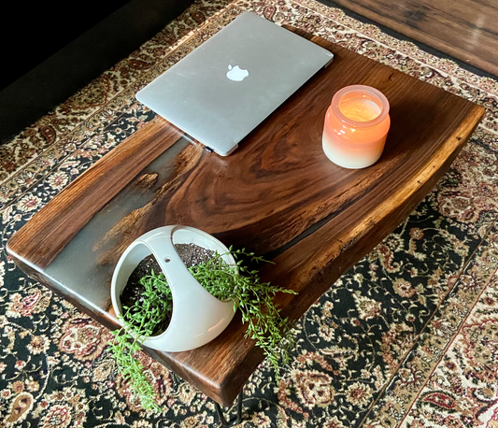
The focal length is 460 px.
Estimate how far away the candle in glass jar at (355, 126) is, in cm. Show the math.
Edges: (355, 84), (355, 169)
Real size ≈ 17.9 cm
Apparent size = 169 − 84 = 85 px
Depth = focal length × real size ÷ apparent size = 460 × 17.9 ÷ 85 = 96.9 cm
